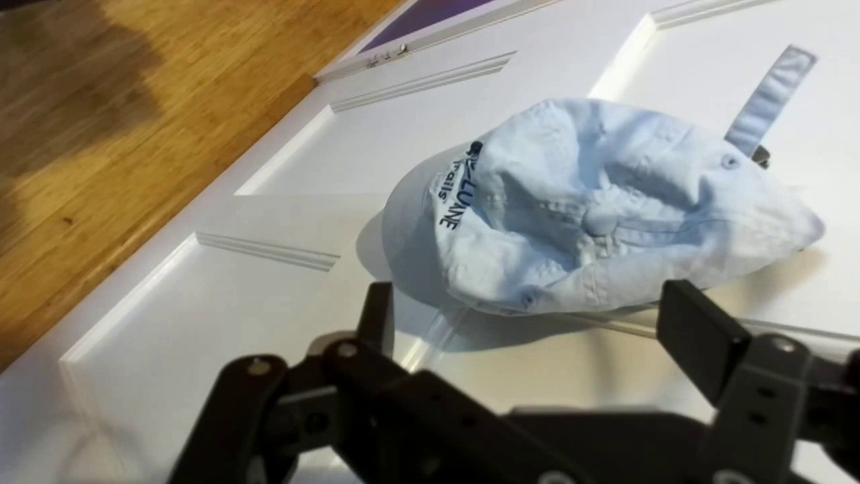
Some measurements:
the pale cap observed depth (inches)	10.2
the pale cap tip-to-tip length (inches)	7.5
